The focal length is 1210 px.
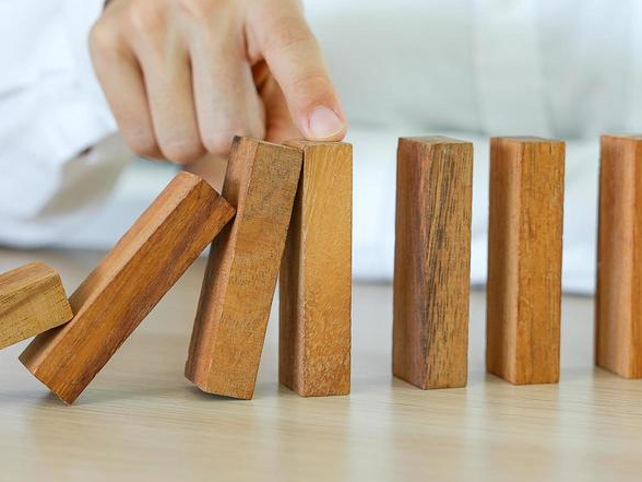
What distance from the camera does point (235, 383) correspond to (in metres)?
0.48

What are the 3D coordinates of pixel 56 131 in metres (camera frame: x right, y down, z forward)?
(-0.18, -0.07, 0.79)

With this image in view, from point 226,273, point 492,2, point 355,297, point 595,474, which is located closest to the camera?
point 595,474

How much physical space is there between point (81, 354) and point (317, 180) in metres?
0.12

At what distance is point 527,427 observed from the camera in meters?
0.45

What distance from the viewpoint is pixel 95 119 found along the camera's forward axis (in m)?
0.76

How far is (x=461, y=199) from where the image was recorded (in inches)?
19.5

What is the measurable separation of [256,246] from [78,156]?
37 cm

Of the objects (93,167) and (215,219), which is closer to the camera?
(215,219)

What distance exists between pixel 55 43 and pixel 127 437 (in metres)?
0.41

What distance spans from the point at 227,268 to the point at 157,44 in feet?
0.59

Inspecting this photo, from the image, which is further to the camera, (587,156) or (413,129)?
(413,129)

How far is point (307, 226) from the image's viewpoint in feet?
1.59

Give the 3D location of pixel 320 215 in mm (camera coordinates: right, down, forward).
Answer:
(0, -10, 488)

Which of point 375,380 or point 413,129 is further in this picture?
point 413,129

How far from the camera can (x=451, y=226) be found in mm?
497

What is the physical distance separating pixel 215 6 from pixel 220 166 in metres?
0.26

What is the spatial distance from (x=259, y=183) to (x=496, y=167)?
111mm

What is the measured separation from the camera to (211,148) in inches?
23.8

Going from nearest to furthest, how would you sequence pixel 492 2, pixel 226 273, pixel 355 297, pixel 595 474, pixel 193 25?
pixel 595 474, pixel 226 273, pixel 193 25, pixel 355 297, pixel 492 2

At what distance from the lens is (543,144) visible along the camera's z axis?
503 millimetres

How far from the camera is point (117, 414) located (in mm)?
458

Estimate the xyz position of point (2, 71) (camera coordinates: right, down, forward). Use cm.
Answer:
(-22, -12, 83)
